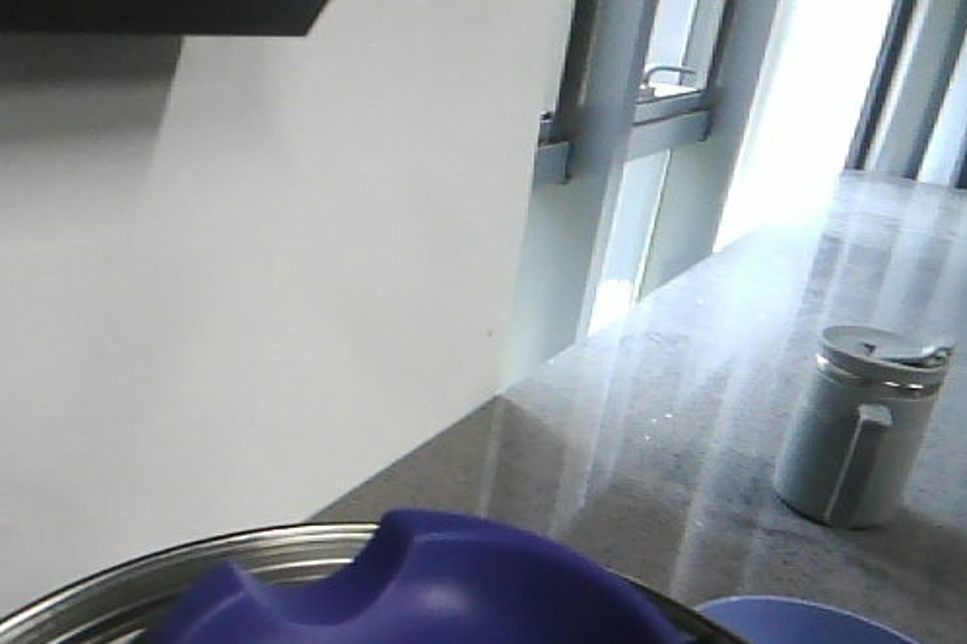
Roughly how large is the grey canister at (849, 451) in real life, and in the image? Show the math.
Actual size ≈ 14.4 cm
Edges: (824, 523), (891, 332)
Apparent size = √((891 - 824)² + (523 - 332)²) = 202 px
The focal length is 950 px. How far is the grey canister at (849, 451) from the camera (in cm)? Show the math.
Distance = focal length × actual size / apparent size = 950 × 14.4 / 202 = 67.7 cm
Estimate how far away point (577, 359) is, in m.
0.91
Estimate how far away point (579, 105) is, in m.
1.55
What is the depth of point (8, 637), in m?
0.17
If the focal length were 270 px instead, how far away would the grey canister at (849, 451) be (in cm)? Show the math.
Distance = focal length × actual size / apparent size = 270 × 14.4 / 202 = 19.2 cm
